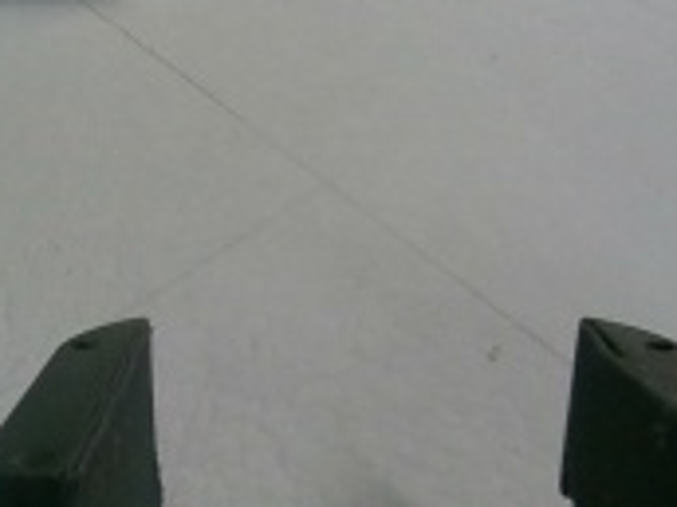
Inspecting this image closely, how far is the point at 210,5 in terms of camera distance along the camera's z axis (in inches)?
8.79

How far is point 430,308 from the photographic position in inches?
6.33

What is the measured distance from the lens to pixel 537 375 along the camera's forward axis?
0.499ft

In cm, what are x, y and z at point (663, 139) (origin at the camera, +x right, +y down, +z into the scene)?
(7.2, -2.5, 19.8)

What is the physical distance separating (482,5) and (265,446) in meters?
0.140

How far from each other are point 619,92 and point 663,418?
144 mm

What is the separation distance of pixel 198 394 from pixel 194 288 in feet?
0.078

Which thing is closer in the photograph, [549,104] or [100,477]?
[100,477]

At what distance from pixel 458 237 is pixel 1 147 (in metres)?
0.099

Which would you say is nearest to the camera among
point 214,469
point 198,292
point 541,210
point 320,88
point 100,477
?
point 100,477

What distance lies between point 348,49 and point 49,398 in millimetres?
153

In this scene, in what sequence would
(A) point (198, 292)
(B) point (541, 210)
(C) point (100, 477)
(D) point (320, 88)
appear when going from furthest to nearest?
(D) point (320, 88) → (B) point (541, 210) → (A) point (198, 292) → (C) point (100, 477)

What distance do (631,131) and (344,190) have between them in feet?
0.224

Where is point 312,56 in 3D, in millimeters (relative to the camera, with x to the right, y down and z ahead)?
(-7, -47, 211)

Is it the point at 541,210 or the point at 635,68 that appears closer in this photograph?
the point at 541,210

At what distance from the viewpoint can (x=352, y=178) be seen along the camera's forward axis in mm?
183

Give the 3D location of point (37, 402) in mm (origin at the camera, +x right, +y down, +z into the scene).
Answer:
(-28, 14, 77)

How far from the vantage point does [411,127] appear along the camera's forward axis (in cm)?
19.5

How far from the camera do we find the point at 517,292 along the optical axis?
165 millimetres

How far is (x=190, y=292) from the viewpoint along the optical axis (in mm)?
160

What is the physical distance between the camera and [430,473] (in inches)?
5.41

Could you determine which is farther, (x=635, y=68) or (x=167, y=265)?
(x=635, y=68)

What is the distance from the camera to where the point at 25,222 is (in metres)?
0.169
